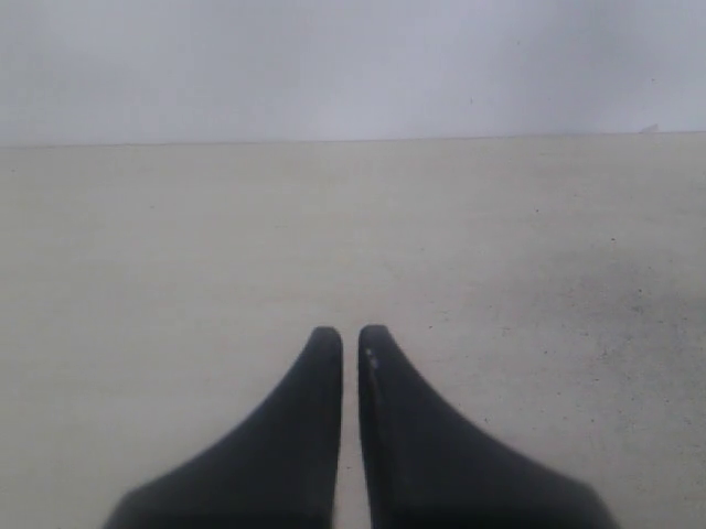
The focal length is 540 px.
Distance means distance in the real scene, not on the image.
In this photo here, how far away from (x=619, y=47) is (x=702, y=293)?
30.7 centimetres

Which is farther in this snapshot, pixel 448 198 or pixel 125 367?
pixel 448 198

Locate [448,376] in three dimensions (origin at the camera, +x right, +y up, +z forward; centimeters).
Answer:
(6.3, -8.8, 34.9)

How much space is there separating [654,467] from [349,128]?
0.482 meters

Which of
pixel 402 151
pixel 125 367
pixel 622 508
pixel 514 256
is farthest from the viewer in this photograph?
pixel 402 151

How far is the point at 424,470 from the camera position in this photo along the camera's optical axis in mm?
65

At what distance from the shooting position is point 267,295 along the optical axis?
1.399 ft

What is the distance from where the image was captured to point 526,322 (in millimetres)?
388

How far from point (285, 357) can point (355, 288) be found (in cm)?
8.8

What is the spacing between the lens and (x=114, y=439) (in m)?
0.321

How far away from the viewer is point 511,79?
0.617 meters

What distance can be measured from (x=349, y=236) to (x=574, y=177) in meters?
0.248

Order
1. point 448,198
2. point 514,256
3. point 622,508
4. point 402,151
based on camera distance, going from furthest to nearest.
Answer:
point 402,151, point 448,198, point 514,256, point 622,508

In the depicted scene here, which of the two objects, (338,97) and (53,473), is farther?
(338,97)

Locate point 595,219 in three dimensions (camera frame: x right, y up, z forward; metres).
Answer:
(0.220, 0.018, 0.492)

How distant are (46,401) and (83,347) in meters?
0.047

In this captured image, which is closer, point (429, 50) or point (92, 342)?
point (92, 342)

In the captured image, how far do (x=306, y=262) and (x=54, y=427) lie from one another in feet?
0.700

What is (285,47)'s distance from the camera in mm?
612

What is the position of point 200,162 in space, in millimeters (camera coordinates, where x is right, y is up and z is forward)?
(-177, 91, 639)

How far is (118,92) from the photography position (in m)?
0.648

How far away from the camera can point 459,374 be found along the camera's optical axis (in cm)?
35.0

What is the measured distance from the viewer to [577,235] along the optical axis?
18.66 inches
